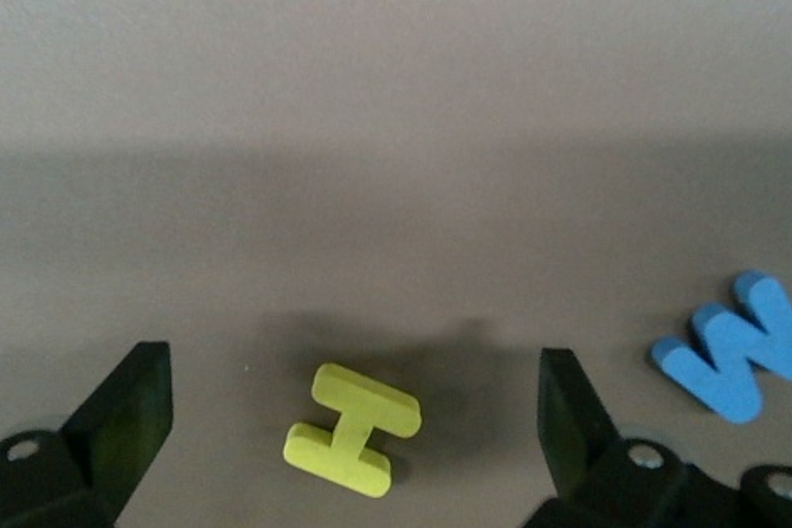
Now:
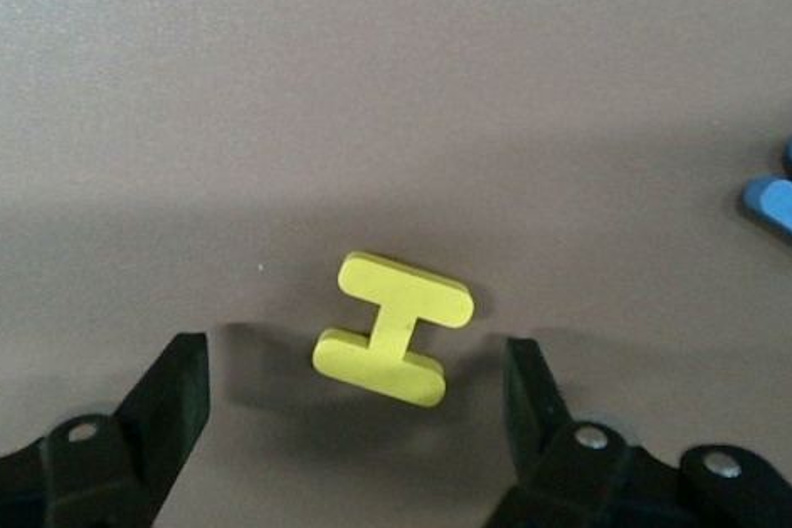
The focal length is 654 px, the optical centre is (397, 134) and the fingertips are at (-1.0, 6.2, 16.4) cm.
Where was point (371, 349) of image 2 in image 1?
[333, 448]
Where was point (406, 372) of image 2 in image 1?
[359, 469]
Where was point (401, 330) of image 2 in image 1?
[358, 435]
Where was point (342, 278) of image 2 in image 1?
[314, 389]
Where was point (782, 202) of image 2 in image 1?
[681, 363]
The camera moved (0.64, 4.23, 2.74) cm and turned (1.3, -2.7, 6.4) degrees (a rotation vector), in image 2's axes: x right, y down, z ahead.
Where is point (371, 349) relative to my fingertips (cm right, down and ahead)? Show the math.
Match in image 1: (333, 448)
Lens distortion: small
Without the rotation = (333, 448) rotated by (-1.3, 2.7, -6.4) degrees = (400, 469)
Shift in y = 469 - 349 = 120 px
Pixels from centre = 469 - 134 = 335 px
Depth = (focal length × move down - pixels from centre × move ahead) / shift = (654 × 4.23 - 335 × 2.74) / 120 = (2766.42 - 917.9) / 120 = 1848.52 / 120 = 15.4 cm
Right of the camera = (x - centre x) × depth / focal length = (371 - 397) × 15.4 / 654 = -0.6 cm
Down from the camera = (y - centre y) × depth / focal length = (349 - 134) × 15.4 / 654 = 5.1 cm
From the fingertips = (right, down, depth) - fingertips = (-0.6, 5.1, 15.4) - (-1.0, 6.2, 16.4) = (0.4, -1.1, -1.0) cm
Would closing now pinch that exact spot? maybe
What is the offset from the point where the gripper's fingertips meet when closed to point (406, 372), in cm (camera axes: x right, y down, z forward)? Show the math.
Match in image 1: (359, 469)
Lens distortion: small
Without the rotation = (359, 469) rotated by (-1.3, 2.7, -6.4) degrees = (428, 488)
Shift in y = 488 - 372 = 116 px
Pixels from centre = 488 - 134 = 354 px
Depth = (focal length × move down - pixels from centre × move ahead) / shift = (654 × 4.23 - 354 × 2.74) / 116 = (2766.42 - 969.96) / 116 = 1796.46 / 116 = 15.5 cm
Right of the camera = (x - centre x) × depth / focal length = (406 - 397) × 15.5 / 654 = 0.2 cm
Down from the camera = (y - centre y) × depth / focal length = (372 - 134) × 15.5 / 654 = 5.6 cm
From the fingertips = (right, down, depth) - fingertips = (0.2, 5.6, 15.5) - (-1.0, 6.2, 16.4) = (1.2, -0.6, -0.9) cm
Would closing now pinch that exact spot? yes
